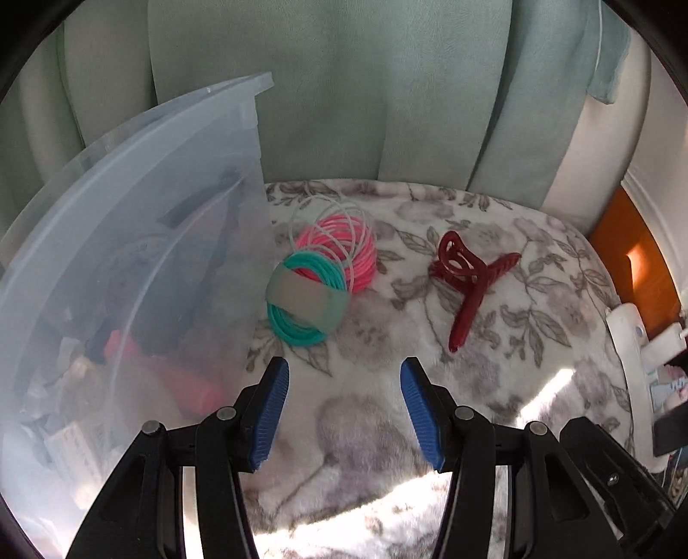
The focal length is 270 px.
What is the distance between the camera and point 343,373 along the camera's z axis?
0.17m

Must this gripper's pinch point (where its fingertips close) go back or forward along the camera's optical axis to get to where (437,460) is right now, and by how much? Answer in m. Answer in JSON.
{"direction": "back", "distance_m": 0.067}

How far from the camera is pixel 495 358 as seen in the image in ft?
0.56

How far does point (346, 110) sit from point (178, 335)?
0.833 ft

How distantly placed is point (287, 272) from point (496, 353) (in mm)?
170

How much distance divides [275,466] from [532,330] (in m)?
0.22

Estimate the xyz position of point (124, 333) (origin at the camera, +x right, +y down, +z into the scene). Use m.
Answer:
(-0.069, 0.012, 0.063)

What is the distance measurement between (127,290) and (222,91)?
8.9 centimetres

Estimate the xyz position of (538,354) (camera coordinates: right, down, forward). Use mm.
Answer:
(161, 49, 168)

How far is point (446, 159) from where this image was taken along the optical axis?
0.810 feet

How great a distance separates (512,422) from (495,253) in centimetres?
16.8

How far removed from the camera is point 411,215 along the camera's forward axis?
0.27 metres

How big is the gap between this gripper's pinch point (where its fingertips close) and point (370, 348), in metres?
0.06

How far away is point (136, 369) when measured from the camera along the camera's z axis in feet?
0.23

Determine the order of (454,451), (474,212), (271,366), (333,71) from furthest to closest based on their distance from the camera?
(474,212) → (333,71) → (271,366) → (454,451)

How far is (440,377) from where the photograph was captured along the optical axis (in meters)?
0.17

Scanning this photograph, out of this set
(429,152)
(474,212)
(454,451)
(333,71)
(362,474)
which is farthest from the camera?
(474,212)

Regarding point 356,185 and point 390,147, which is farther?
point 356,185

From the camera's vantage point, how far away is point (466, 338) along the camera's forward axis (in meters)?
0.17

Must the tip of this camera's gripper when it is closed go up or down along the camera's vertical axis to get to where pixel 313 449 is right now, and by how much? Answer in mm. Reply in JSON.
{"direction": "down", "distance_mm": 61}

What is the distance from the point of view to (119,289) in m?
0.06

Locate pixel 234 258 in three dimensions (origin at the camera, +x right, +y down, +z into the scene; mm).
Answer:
(-66, -23, 153)

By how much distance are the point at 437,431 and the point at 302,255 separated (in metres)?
0.15

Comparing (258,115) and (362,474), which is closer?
(362,474)

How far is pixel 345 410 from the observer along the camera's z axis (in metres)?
0.16

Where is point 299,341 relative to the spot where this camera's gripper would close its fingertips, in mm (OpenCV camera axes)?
(-30, -1, 56)

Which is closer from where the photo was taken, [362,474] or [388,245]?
[362,474]
